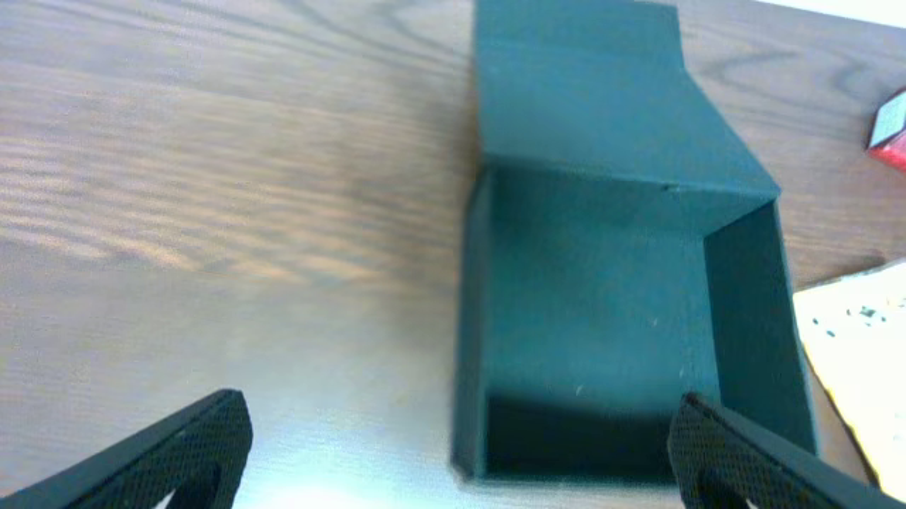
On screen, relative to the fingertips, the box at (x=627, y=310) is higher.
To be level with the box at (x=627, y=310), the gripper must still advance 22.4 centimeters.
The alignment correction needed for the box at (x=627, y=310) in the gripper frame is 13.0 centimeters right and 11.9 centimeters down.
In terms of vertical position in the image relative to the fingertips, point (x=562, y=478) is further down.
